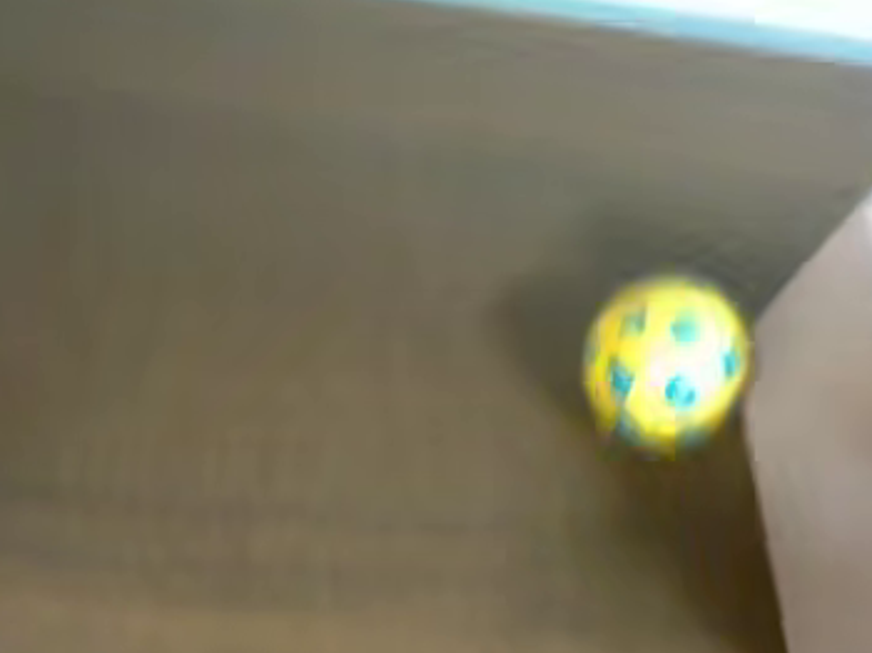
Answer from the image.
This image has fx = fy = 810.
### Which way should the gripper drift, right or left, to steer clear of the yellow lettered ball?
left

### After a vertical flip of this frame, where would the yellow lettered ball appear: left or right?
right

